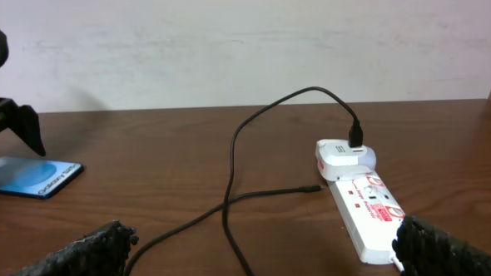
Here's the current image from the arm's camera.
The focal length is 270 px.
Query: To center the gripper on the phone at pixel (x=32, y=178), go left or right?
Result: Left.
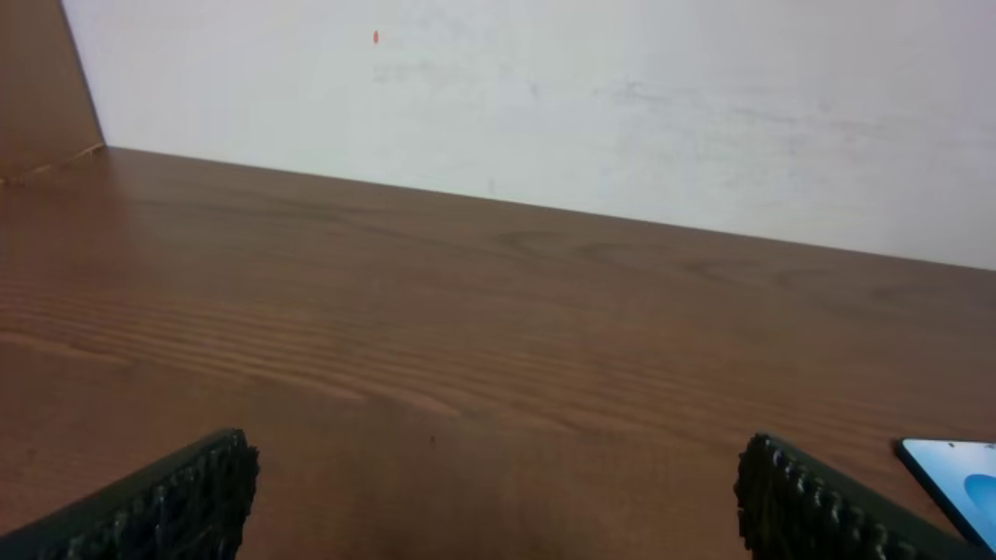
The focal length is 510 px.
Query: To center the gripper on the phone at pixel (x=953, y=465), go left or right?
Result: Right.
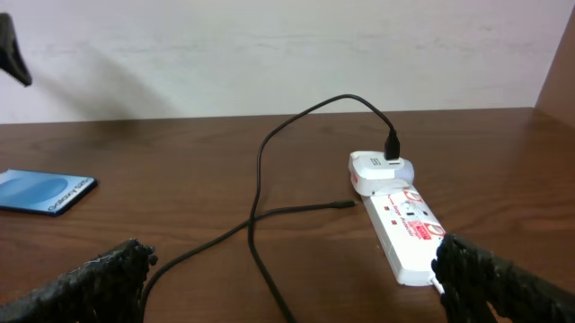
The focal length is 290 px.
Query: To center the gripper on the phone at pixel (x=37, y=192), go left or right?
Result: Left.
